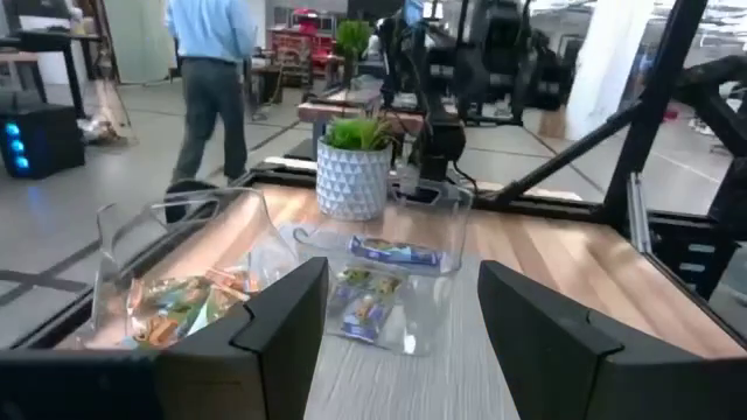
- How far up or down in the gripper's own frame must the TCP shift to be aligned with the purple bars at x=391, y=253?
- 19.0 cm down
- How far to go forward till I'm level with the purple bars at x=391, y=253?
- approx. 40.6 cm
